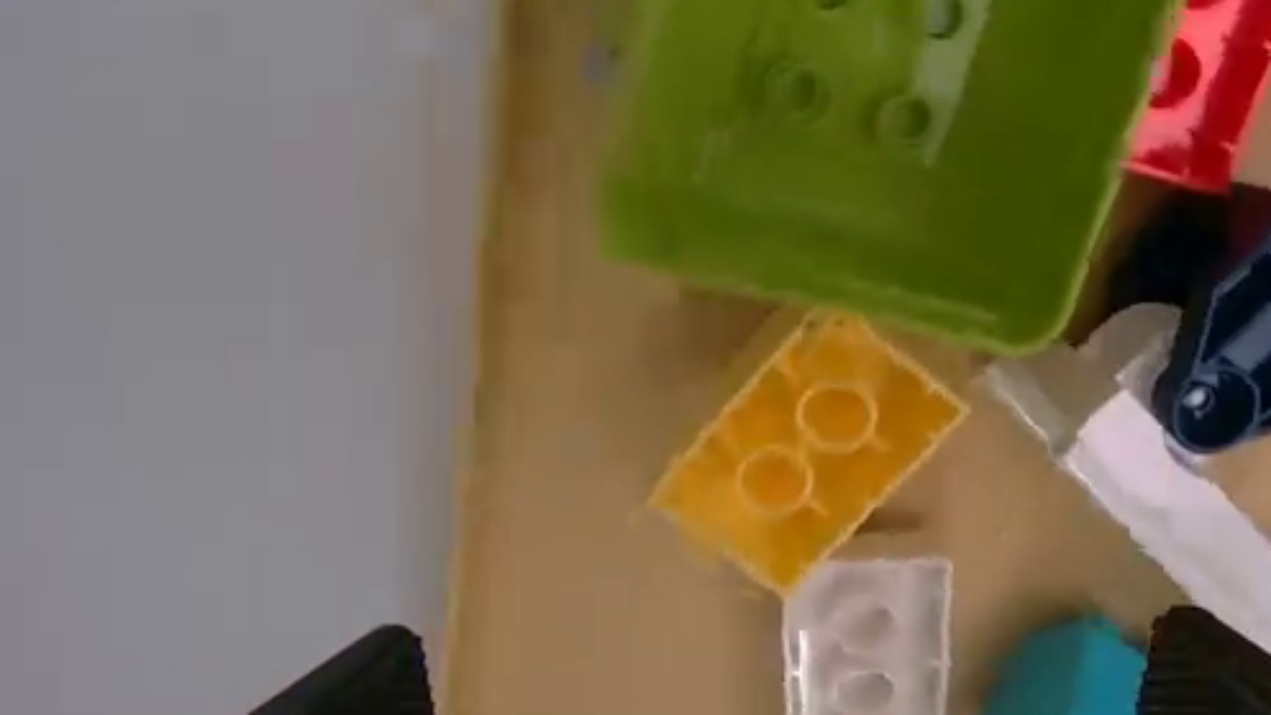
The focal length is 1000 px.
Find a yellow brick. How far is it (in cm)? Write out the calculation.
Position in the image: (816, 447)
Endpoints: (714, 553), (899, 351)
Apparent size = sqrt((899 - 714)^2 + (553 - 351)^2) = 274 px
Real size: about 4.7 cm
Distance from the camera = focal length * real size / apparent size = 1000 * 4.7 / 274 = 17.2 cm
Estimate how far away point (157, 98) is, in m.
0.17
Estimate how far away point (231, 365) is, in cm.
19.1
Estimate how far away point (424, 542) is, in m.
0.20
